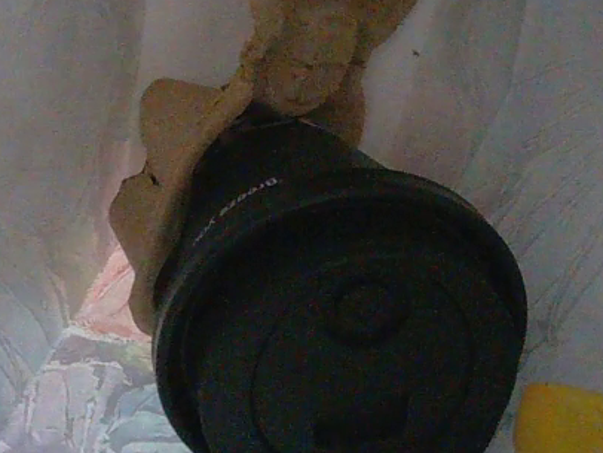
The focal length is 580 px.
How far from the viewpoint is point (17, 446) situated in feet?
0.48

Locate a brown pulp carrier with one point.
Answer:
(333, 33)

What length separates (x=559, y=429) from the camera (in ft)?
0.29

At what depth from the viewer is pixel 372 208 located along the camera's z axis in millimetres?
104

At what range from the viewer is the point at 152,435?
15.1 centimetres

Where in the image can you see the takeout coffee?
(339, 361)

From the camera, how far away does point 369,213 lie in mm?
103

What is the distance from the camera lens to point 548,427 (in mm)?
91

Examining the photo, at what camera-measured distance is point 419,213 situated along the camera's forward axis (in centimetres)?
10.6
